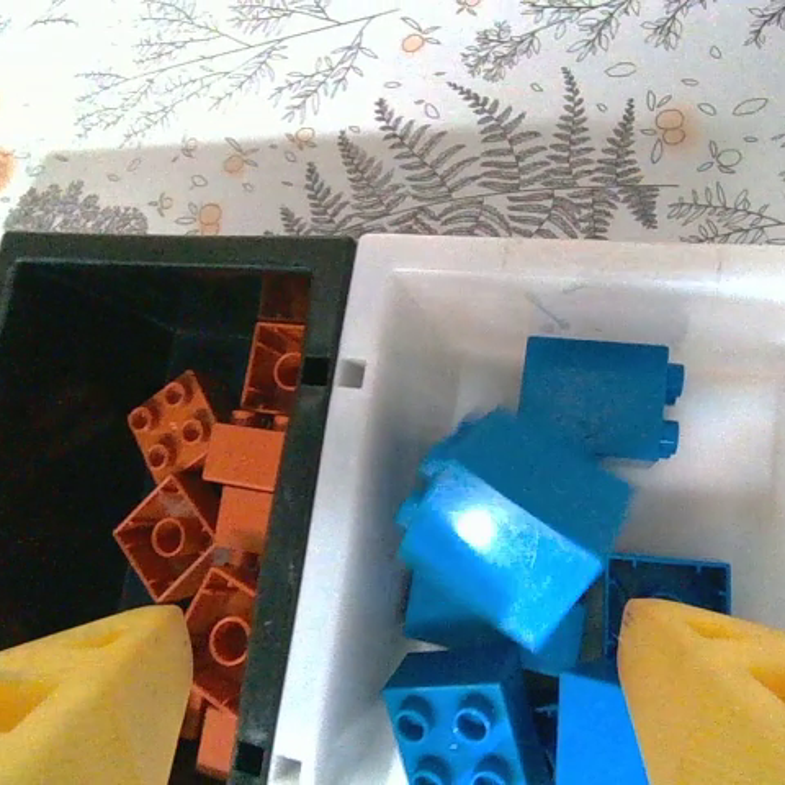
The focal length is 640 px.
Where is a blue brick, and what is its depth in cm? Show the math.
Location: (460, 712)
Edge pixels: (392, 726), (531, 714)
Apparent span = √((531 − 392)² + (726 − 714)²) = 140 px
Actual span ≈ 3.5 cm
Depth = focal length × actual span / apparent span = 640 × 3.5 / 140 = 16.0 cm
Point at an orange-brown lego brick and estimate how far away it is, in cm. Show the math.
Location: (273, 367)
Edge pixels: (265, 413), (283, 324)
Apparent span = √((283 − 265)² + (413 − 324)²) = 91 px
Actual span ≈ 3.1 cm
Depth = focal length × actual span / apparent span = 640 × 3.1 / 91 = 21.8 cm
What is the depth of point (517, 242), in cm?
14.4
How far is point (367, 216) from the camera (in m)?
0.248
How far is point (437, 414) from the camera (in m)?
0.196
